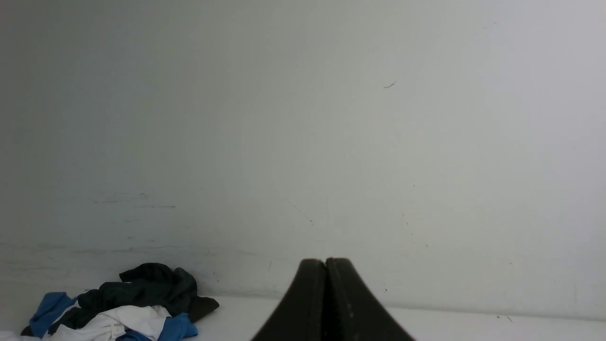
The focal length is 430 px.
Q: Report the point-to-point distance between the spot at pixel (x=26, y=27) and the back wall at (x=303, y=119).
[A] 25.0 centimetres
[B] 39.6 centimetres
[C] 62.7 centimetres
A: [C] 62.7 centimetres
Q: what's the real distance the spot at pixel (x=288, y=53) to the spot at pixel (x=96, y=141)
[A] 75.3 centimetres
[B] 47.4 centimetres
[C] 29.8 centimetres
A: [B] 47.4 centimetres
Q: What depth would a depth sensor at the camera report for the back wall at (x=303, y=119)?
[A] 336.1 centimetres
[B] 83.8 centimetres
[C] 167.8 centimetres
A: [B] 83.8 centimetres
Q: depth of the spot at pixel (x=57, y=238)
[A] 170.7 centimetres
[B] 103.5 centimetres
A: [B] 103.5 centimetres
